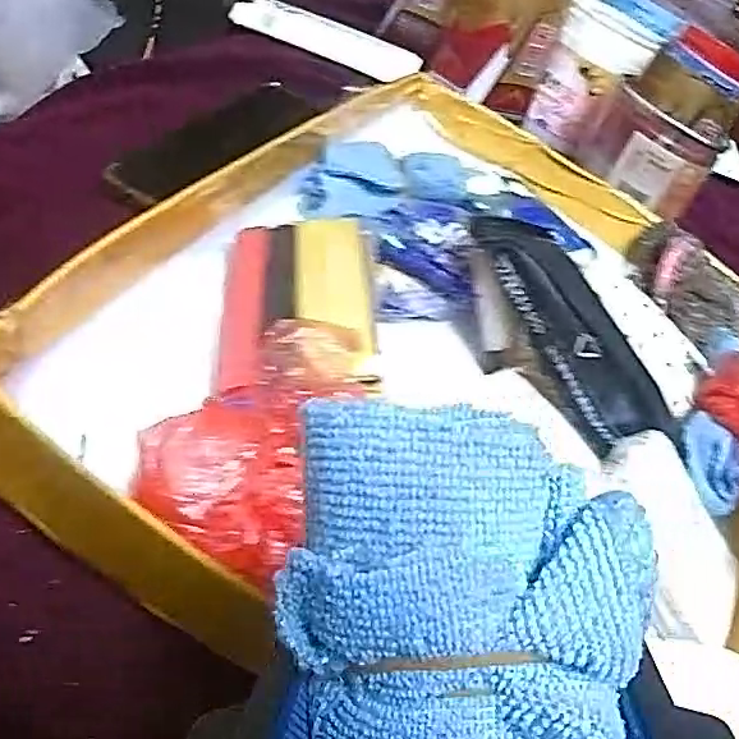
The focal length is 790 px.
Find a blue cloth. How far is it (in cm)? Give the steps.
Pixel: (451, 541)
Opposite edges: (276, 582), (640, 643)
Size in the image = sqrt((640 - 276)^2 + (643 - 582)^2) = 369 px
Physical size: about 4.9 cm
Distance = focal length * physical size / size in the image = 790 * 4.9 / 369 = 10.5 cm
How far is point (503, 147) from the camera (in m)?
0.400
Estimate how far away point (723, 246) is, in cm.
56.0
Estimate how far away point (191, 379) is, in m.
0.234
